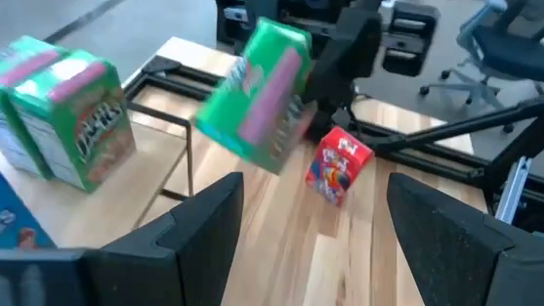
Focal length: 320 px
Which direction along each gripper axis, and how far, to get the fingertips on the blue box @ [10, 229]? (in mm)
210 millimeters left; 85 millimeters down; 89 millimeters forward
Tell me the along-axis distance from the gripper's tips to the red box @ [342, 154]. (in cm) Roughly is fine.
around 34 centimeters
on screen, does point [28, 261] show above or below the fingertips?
below
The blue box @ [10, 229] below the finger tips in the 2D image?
yes
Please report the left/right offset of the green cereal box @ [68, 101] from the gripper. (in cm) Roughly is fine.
19 centimeters left
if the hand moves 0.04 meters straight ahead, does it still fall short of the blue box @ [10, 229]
yes
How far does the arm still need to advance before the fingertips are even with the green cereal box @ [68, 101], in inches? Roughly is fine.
around 6 inches
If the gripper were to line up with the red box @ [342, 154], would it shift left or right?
right
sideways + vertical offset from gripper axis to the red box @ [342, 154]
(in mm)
66 millimeters right; 139 millimeters down
